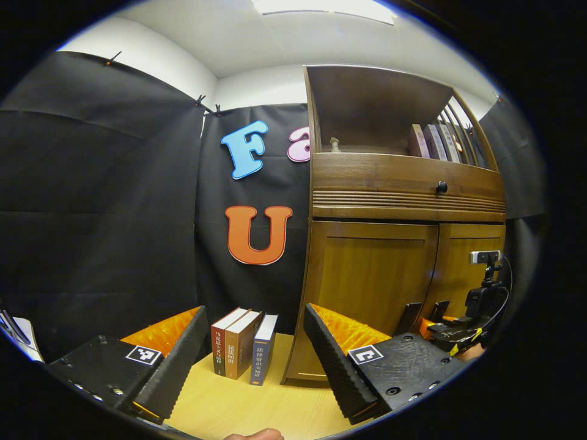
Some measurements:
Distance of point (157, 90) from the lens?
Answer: about 53.4 cm
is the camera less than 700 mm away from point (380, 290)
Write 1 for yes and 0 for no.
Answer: 1
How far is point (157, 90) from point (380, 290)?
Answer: about 115.8 cm
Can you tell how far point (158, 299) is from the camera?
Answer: about 57.9 cm
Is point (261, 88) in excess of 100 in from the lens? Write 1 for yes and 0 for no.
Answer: 0
